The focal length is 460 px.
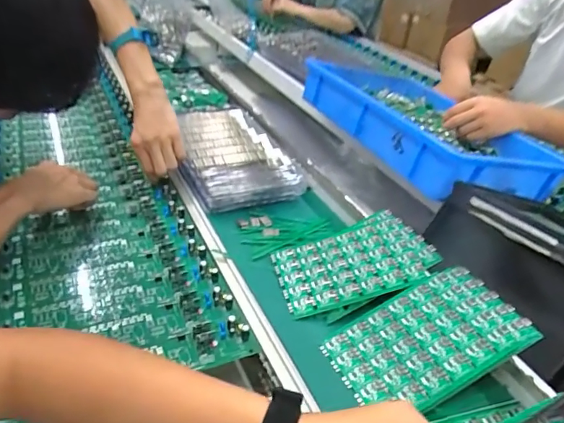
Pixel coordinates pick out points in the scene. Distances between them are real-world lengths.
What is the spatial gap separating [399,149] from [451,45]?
0.537m

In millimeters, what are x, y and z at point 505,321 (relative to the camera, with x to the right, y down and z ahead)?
(224, 111, 475)

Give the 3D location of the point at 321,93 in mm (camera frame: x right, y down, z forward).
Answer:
(73, -218, 850)

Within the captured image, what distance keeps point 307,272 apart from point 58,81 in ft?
1.180

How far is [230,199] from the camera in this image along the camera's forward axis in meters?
0.665

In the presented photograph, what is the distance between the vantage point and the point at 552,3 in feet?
3.367

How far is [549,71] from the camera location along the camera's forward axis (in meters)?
1.075

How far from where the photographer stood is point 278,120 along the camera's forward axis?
1.357 m

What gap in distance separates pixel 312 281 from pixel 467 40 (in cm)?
82.5

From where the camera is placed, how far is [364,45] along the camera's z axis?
1504 mm

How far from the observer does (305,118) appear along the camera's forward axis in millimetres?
1273

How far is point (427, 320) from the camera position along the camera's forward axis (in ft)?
1.596

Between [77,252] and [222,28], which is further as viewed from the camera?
[222,28]

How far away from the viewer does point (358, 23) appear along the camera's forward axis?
61.78 inches

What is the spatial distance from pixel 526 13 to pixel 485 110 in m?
0.434

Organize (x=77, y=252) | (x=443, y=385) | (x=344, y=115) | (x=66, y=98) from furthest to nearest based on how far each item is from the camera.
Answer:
1. (x=344, y=115)
2. (x=77, y=252)
3. (x=66, y=98)
4. (x=443, y=385)

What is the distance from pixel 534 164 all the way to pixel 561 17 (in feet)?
1.853

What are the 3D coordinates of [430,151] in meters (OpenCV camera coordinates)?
(0.205, -0.083, 0.645)

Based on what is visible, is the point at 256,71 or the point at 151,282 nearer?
the point at 151,282

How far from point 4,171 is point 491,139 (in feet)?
2.731

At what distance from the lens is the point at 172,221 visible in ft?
2.109

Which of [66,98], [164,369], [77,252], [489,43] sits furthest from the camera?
[489,43]

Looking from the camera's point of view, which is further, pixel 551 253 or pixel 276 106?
pixel 276 106
